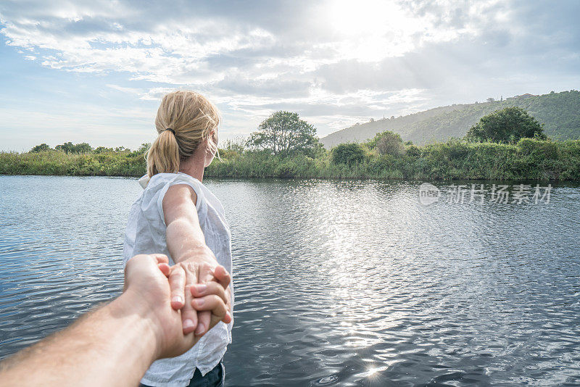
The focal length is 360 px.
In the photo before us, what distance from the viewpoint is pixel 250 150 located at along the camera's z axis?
67.8 metres

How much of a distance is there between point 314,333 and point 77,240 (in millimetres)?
10902

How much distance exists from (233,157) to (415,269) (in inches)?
2134

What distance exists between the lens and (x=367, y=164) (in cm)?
5672

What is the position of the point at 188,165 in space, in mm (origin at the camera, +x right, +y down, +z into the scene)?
(-631, -174, 2234)

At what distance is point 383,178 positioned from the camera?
5312cm

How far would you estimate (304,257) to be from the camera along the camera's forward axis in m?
12.1

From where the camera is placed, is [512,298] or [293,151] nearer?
[512,298]

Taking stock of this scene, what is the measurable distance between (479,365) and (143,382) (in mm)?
5496

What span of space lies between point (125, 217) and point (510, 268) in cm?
1718

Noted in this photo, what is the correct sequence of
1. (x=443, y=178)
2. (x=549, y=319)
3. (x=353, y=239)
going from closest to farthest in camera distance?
(x=549, y=319)
(x=353, y=239)
(x=443, y=178)

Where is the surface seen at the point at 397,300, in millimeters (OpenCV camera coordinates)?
(2502, 2486, 8320)

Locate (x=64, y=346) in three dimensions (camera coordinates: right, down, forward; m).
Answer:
(-0.49, 0.33, 0.77)

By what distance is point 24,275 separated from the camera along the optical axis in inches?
374

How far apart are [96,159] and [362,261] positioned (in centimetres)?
6430

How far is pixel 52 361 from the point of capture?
0.71m

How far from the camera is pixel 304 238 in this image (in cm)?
1510

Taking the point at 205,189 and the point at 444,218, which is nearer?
the point at 205,189

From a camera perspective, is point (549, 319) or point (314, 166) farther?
point (314, 166)

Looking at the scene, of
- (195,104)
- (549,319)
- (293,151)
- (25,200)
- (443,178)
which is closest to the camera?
(195,104)

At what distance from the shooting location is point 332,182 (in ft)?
154

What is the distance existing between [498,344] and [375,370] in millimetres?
2498

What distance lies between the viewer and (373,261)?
1160 centimetres
